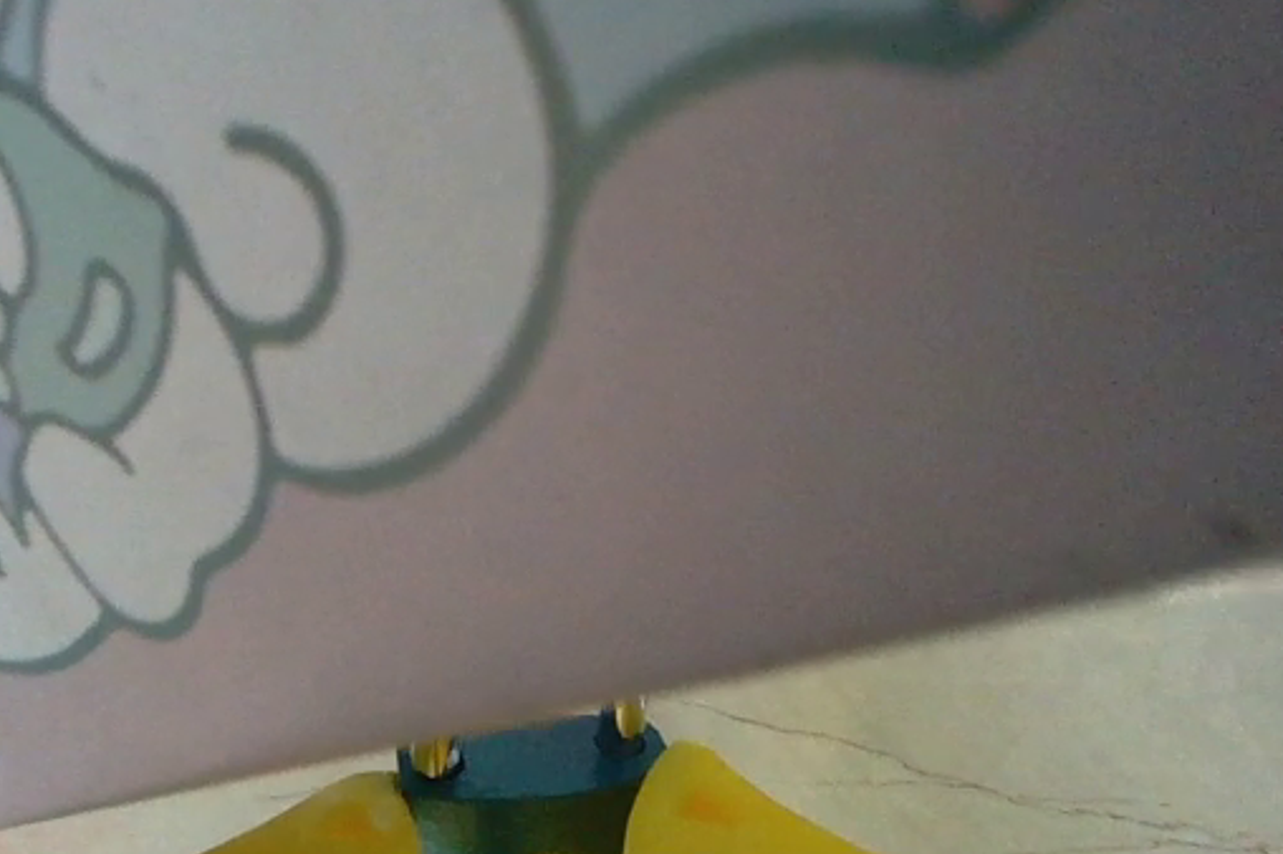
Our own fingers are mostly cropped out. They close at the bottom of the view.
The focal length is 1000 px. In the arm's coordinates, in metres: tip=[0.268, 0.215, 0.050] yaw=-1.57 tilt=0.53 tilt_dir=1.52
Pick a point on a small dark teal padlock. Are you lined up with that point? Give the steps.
Small dark teal padlock: pixel (526, 812)
Spot straight below the gripper: (516, 825)
Error right in the image ≈ 0.003 m
Error up in the image ≈ 0.005 m
Image right, in the arm's axes = (cos(yaw), sin(yaw)) = (cos(-1.57), sin(-1.57)) = (0.001, -1.000)
Image up, in the arm's axes = (-sin(yaw), cos(yaw)) = (1.000, 0.001)
Move = error right × image right + error up × image up = 0.003 × (0.001, -1.000) + 0.005 × (1.000, 0.001) = (0.005, -0.003) m
Goal = tip + move = (0.268, 0.215) + (0.005, -0.003) = (0.273, 0.212) m
Distance to move = √(0.005² + (-0.003)²) = 0.006 m
Lined up (within 0.02 m)? 0.006 < 0.02, so yes
